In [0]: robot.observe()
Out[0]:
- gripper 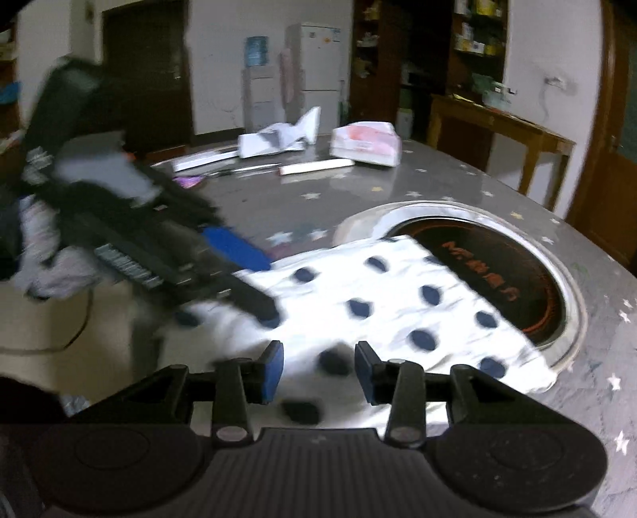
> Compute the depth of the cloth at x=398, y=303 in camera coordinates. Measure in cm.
About 21.4 cm
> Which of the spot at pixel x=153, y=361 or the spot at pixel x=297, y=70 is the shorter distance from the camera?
The spot at pixel x=153, y=361
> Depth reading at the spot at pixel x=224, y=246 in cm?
About 21.2 cm
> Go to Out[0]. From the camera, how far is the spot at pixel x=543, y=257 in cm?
About 32.1 cm
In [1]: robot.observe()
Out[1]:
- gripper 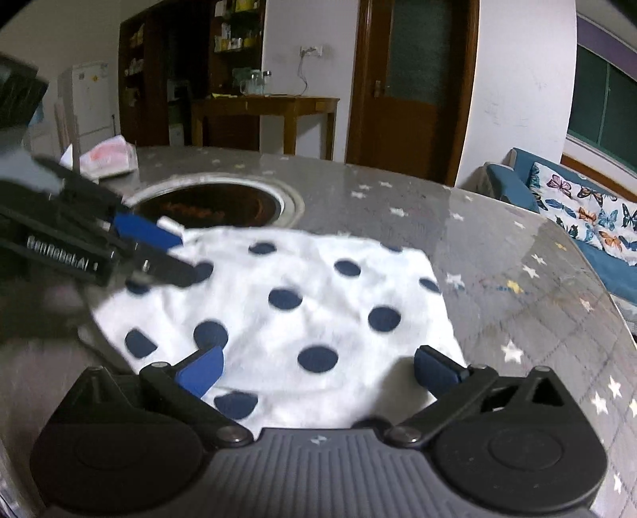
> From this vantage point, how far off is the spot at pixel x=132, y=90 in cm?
About 241.0 cm
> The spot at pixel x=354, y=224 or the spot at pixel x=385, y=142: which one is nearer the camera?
The spot at pixel x=354, y=224
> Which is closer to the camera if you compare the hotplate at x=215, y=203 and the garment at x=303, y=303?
The garment
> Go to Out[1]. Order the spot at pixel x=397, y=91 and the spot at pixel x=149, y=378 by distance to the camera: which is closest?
The spot at pixel x=149, y=378
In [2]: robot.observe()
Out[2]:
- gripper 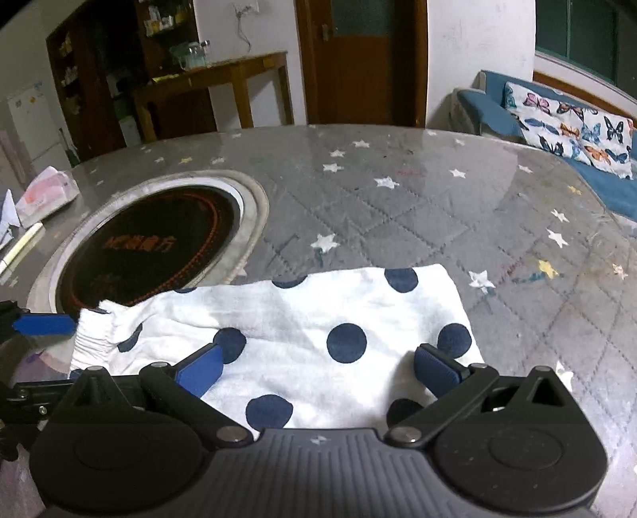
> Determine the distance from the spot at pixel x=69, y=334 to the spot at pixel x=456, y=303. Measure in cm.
About 29.3 cm
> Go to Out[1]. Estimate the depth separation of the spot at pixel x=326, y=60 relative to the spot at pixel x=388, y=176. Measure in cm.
About 124.1 cm
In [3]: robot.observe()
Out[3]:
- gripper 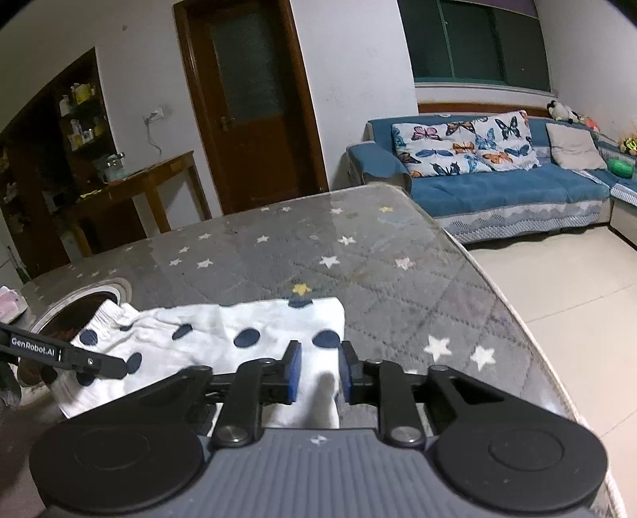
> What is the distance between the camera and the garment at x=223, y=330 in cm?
About 21.8 cm
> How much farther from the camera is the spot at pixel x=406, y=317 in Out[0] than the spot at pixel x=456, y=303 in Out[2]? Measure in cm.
6.0 cm
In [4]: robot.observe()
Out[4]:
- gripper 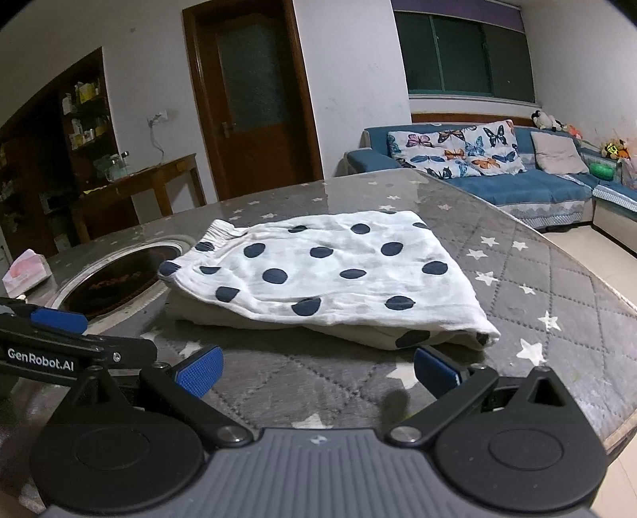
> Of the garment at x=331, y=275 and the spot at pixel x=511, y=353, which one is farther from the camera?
The garment at x=331, y=275
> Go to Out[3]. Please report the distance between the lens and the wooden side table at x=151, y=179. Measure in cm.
About 136.5 cm
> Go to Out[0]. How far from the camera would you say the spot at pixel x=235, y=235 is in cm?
About 21.6 cm
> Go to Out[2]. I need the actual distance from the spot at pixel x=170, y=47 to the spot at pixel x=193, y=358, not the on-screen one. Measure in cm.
About 277.2 cm
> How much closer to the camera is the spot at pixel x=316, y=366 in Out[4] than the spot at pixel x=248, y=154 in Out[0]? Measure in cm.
34.0 cm
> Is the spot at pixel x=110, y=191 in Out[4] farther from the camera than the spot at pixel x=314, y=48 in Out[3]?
No
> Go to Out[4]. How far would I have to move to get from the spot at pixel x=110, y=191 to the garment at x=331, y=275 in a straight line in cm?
About 177.2 cm
